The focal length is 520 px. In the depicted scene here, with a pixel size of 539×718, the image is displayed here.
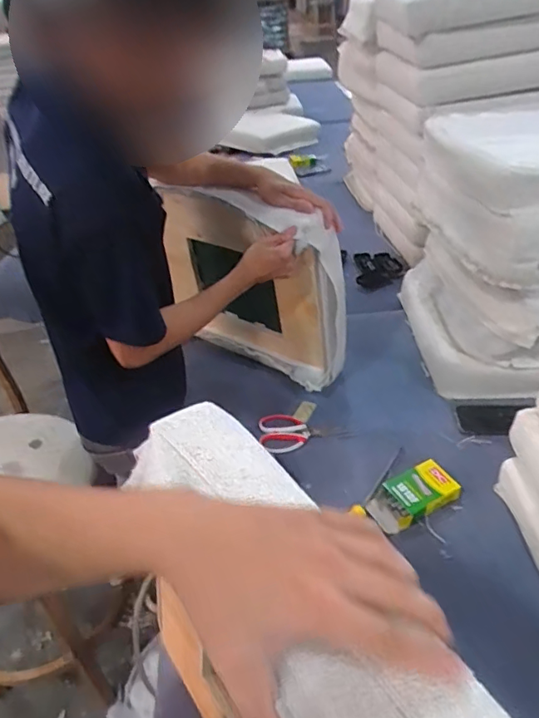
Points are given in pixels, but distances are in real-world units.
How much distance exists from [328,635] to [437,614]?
84mm

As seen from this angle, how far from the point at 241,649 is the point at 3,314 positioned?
6.493 ft

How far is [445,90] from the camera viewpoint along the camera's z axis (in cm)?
136.0

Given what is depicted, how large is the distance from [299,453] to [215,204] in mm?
539

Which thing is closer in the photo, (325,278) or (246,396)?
(325,278)

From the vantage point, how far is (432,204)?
1.23 meters

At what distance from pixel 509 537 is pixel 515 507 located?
5.2 cm

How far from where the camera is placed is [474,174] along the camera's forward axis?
102.2 centimetres

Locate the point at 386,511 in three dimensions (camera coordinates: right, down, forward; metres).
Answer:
(0.208, 0.272, 0.933)

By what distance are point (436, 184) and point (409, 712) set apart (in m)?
1.12

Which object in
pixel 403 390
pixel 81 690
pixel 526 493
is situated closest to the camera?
pixel 526 493

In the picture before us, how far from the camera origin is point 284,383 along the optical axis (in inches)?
48.89

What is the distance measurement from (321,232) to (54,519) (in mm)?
731

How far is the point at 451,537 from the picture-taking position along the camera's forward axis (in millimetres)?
893

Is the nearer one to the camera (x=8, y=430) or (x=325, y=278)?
(x=325, y=278)

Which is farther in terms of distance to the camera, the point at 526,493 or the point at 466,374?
the point at 466,374

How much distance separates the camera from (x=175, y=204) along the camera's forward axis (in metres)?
1.12

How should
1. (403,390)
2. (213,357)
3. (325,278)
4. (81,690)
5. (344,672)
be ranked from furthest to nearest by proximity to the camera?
(81,690) > (213,357) > (403,390) > (325,278) > (344,672)

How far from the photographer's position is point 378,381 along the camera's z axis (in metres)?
1.21

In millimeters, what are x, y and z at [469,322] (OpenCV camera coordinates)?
(442, -80, 1159)

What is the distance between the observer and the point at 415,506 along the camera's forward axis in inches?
36.04

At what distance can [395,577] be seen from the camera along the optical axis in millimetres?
353

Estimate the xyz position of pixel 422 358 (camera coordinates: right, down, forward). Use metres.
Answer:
(0.379, -0.001, 1.300)
